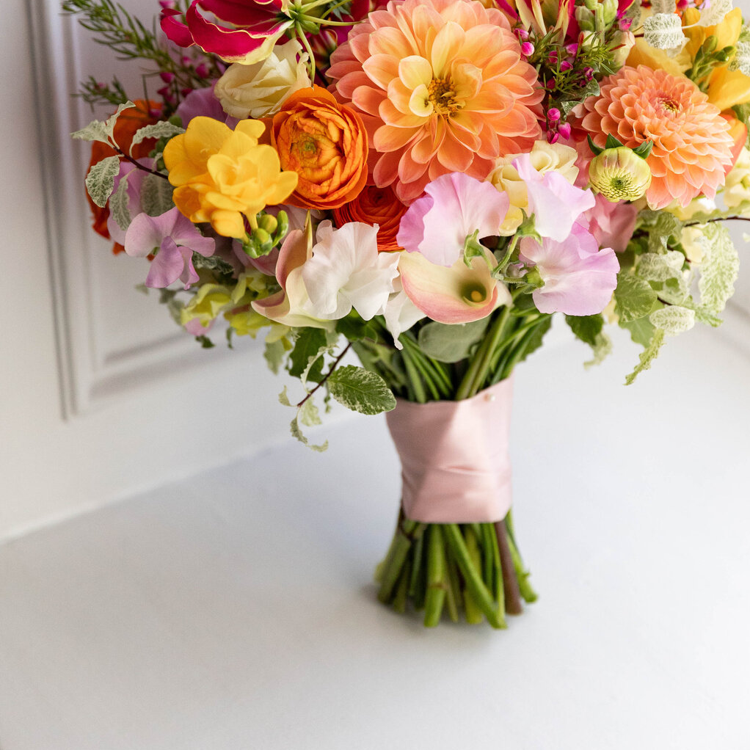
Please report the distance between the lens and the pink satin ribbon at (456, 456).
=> 101.5 cm.
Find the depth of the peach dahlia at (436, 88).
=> 89.4 cm.
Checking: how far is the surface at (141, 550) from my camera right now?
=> 112.5 cm.
